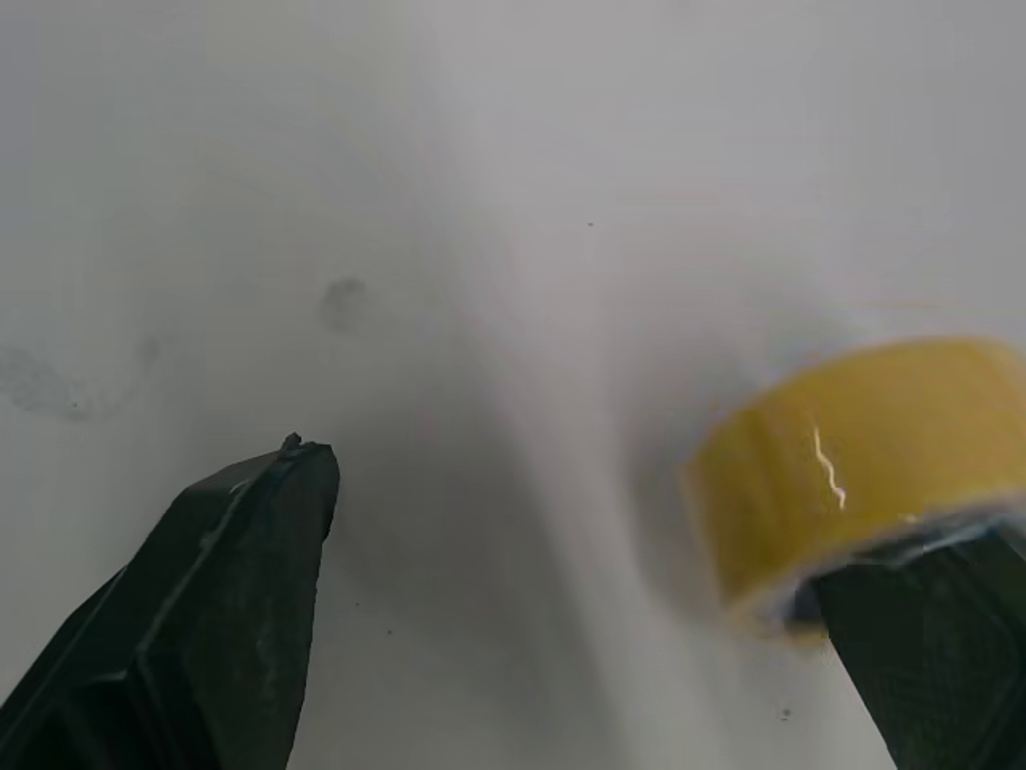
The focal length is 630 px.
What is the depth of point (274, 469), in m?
0.076
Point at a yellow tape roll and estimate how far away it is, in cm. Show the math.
Location: (888, 440)
Edges: (813, 369), (904, 533)
Size in the image = sqrt((904 - 813)**2 + (533 - 369)**2) = 188 px
Physical size ~ 2.0 cm
Depth = focal length * physical size / size in the image = 630 * 2.0 / 188 = 6.7 cm
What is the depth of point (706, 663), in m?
0.092
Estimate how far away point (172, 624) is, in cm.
5.6
